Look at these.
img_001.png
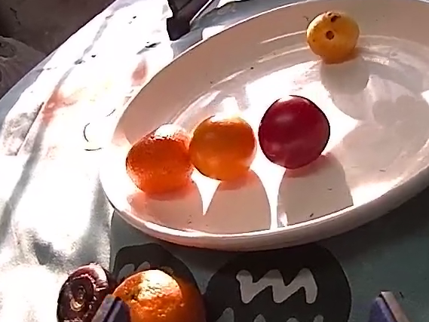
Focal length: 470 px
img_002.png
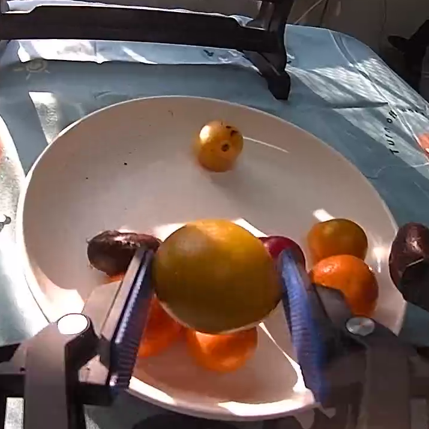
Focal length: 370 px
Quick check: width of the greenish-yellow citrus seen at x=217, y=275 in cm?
3.7 centimetres
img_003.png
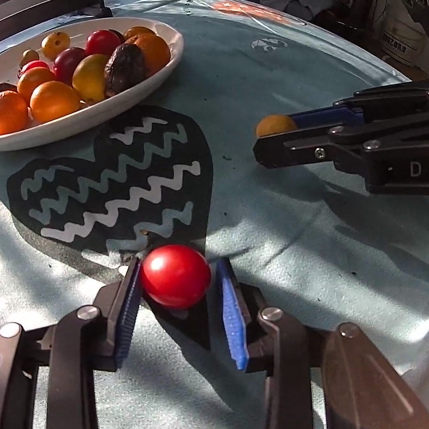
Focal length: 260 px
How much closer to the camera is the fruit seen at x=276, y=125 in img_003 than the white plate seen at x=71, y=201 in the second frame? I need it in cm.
9.3 centimetres
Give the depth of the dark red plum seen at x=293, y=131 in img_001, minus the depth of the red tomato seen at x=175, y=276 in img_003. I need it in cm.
13.7 centimetres
